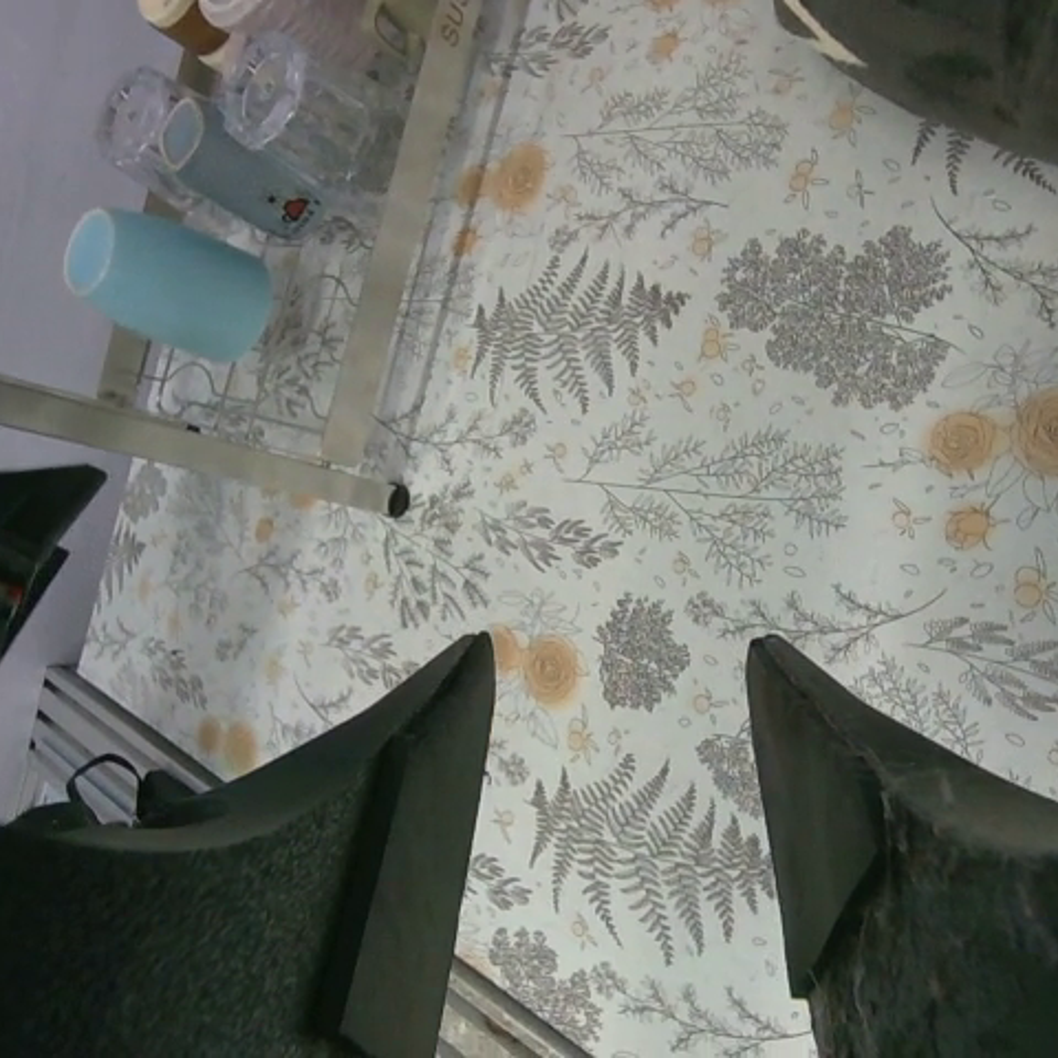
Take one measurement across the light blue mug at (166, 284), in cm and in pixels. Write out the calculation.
Physical span ≈ 7.3 cm
Opposite edges: (147, 335), (188, 230)
Apparent span = √((188 − 147)² + (335 − 230)²) = 113 px
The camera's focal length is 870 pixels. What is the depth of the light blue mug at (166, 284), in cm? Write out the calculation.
Depth = focal length × physical span ÷ apparent span = 870 × 7.3 ÷ 113 = 56.2 cm
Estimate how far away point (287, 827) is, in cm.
6.7
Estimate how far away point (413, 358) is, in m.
0.585
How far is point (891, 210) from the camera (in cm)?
41.9
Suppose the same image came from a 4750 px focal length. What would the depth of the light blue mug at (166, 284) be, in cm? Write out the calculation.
Depth = focal length × physical span ÷ apparent span = 4750 × 7.3 ÷ 113 = 306.9 cm
